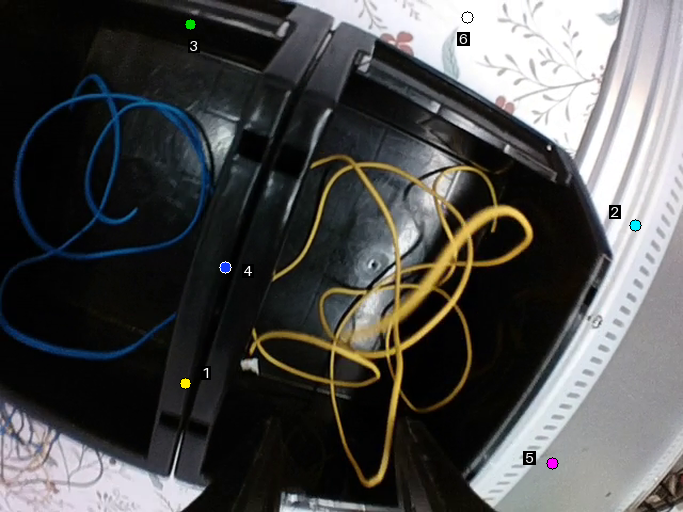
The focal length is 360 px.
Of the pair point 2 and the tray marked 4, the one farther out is point 2.
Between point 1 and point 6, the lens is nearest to point 1.
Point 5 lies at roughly 25.5 cm from the camera.
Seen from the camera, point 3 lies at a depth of 10.8 cm.
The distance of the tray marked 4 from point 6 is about 16.5 cm.
